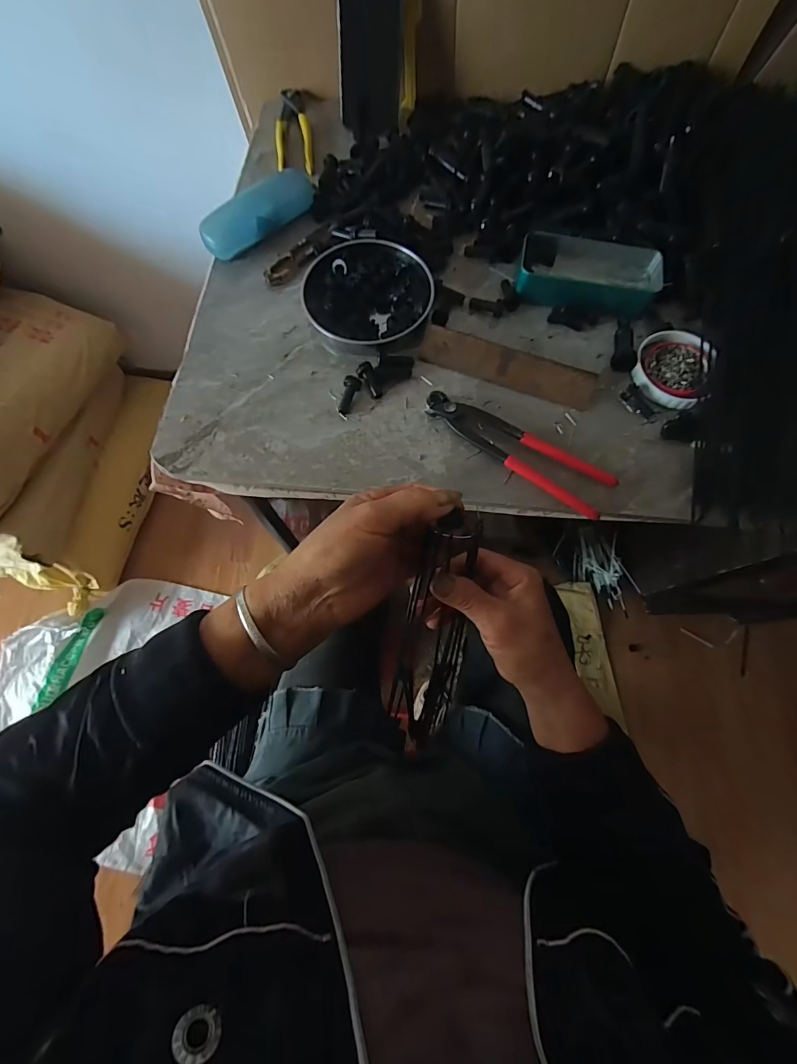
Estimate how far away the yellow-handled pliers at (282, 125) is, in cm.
56.8
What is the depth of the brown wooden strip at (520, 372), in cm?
42.8
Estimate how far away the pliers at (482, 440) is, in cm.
40.5
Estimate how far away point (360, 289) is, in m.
0.44
